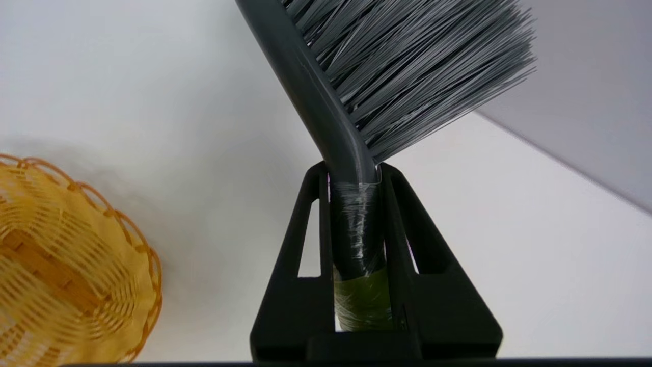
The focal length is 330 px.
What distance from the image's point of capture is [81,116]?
0.292 metres

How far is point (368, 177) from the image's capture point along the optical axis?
0.112 m

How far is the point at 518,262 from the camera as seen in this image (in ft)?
1.063

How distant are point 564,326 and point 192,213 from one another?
0.361 m

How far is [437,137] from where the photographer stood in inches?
14.02

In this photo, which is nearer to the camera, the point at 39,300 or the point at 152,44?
the point at 39,300

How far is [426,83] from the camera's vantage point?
114 millimetres

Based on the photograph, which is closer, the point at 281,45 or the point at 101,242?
the point at 281,45

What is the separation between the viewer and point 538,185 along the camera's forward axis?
0.360m

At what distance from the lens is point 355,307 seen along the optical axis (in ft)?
0.360

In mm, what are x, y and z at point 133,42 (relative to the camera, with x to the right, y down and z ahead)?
(-198, -147, 327)

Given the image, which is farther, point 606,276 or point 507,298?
point 606,276

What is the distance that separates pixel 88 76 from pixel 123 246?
18.2cm

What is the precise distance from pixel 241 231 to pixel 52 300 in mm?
137

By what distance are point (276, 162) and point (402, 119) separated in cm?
21.1

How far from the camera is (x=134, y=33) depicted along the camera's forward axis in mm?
331

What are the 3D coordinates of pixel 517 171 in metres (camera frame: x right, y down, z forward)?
(0.205, -0.018, 0.360)
